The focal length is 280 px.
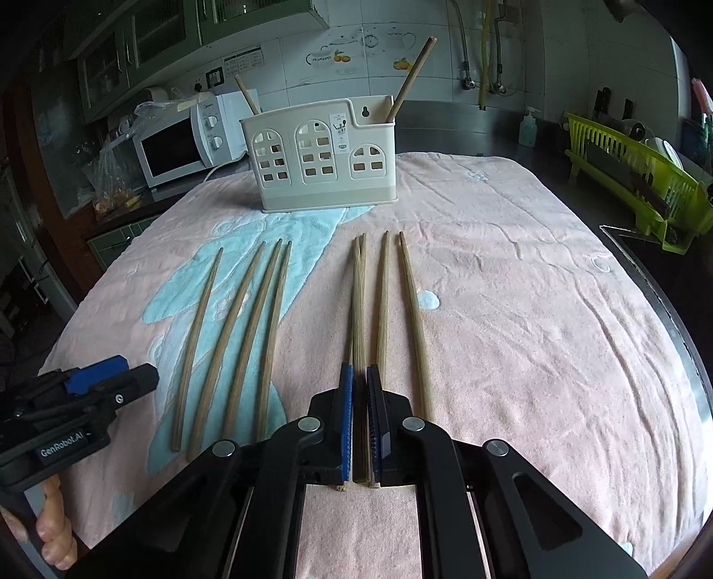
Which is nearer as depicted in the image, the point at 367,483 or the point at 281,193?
the point at 367,483

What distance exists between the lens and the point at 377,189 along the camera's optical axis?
13.02 inches

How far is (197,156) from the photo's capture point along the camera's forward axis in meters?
0.711

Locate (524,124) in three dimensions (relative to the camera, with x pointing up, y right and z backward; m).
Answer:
(0.649, 0.613, -0.698)

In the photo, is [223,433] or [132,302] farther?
[132,302]

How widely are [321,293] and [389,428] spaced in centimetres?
16.8

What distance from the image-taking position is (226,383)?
0.174 metres

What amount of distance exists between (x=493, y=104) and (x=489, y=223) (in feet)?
3.130

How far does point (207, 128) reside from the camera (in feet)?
2.092

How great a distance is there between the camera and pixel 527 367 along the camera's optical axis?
6.18 inches

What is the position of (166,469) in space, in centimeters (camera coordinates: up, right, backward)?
(-11.1, -12.6, -12.5)

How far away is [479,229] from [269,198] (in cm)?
27.5

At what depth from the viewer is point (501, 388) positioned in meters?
0.150

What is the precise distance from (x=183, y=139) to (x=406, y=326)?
3.133ft

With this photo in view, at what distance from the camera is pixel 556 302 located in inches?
7.62

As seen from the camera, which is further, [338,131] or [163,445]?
[338,131]

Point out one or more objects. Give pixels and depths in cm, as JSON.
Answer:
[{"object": "holder", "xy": [318, 162], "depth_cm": 30.6}, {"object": "chopstick", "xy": [358, 311], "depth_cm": 20.8}]

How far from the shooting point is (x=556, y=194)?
1.290 feet
